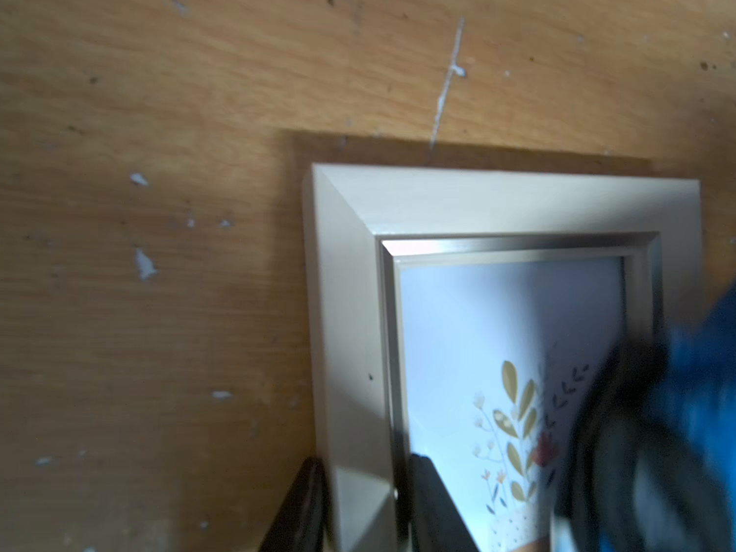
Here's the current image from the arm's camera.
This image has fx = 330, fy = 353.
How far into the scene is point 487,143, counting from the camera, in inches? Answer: 4.7 inches
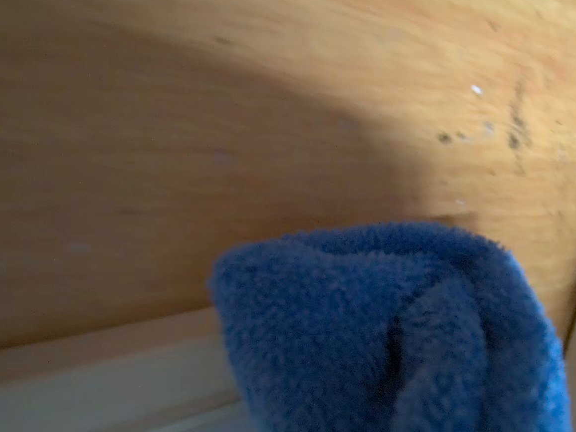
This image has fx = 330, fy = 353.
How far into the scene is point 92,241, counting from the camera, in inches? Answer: 3.7 inches
